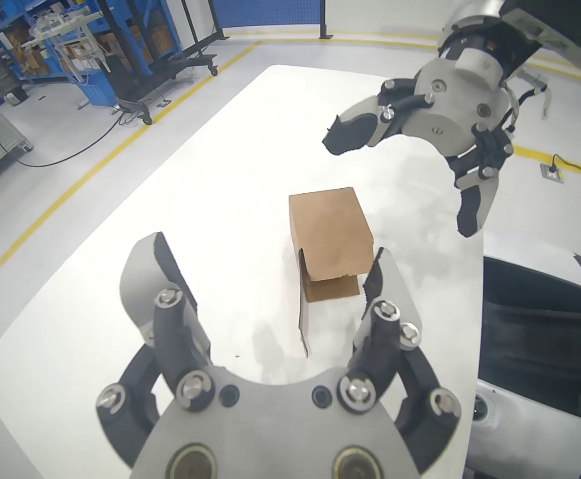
(1) please estimate depth for the small brown cardboard carton at 329,231
Give it in inches. A rough figure will do.
Solution: ~9 inches
(2) Estimate how far the white table at 218,181 lies from the small brown cardboard carton at 329,231 in the physical scene. Give it in inches. A rough figure will do.
Solution: ~11 inches
(3) Which is more close to camera, the spot at pixel 89,198 or the spot at pixel 366,65?
Solution: the spot at pixel 89,198
(4) The spot at pixel 282,173: less than 8 inches from camera?
Solution: no
